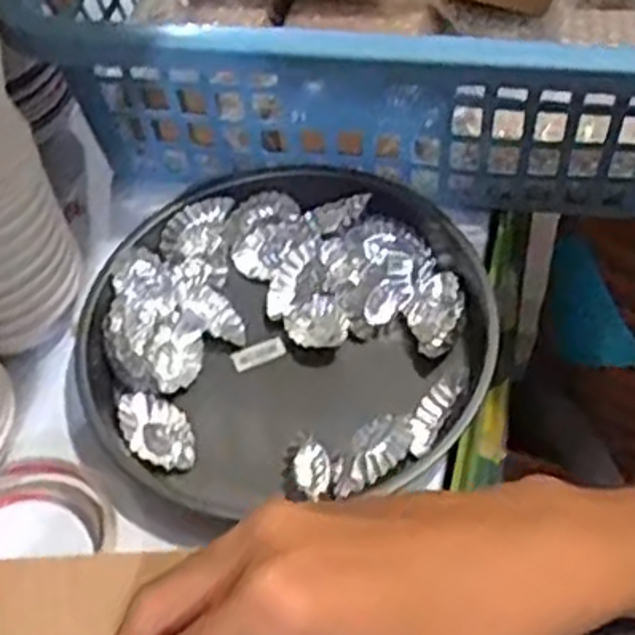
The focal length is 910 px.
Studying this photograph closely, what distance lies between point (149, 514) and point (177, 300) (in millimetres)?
122

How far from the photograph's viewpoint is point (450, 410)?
455 mm

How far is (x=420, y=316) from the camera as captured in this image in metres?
0.508

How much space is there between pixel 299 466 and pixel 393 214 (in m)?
0.157

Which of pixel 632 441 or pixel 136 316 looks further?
pixel 632 441

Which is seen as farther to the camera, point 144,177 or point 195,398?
point 144,177

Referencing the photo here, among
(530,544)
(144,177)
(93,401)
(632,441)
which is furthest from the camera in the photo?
(632,441)

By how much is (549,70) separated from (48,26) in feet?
0.833

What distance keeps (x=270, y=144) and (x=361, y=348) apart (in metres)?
0.140

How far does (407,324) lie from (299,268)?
7.0cm

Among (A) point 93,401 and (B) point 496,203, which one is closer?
(A) point 93,401

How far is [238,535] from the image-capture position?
276mm

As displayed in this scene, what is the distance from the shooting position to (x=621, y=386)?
2.233 ft

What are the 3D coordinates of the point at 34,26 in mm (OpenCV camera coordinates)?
(-147, -151, 465)

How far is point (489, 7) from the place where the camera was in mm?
535

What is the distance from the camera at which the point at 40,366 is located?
0.519 metres

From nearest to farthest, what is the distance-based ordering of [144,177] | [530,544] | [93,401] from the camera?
1. [530,544]
2. [93,401]
3. [144,177]

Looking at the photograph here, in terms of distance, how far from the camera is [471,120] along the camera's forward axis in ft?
1.651

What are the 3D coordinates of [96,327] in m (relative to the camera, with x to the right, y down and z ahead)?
(-0.120, 0.005, 0.493)

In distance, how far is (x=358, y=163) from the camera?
538mm

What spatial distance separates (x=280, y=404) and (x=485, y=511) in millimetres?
222

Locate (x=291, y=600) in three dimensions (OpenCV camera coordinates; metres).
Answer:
(-0.007, 0.077, 0.253)

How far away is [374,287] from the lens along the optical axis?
19.87 inches
